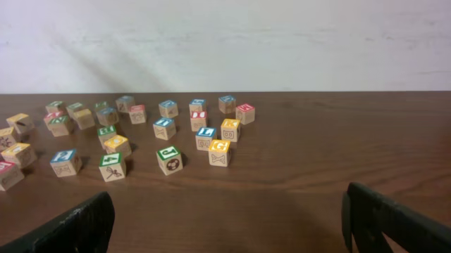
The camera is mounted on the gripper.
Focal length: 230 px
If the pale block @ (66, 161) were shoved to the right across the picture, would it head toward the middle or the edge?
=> the middle
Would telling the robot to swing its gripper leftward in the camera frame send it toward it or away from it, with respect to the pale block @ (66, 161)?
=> toward it
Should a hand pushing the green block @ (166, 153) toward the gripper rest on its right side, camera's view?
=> no
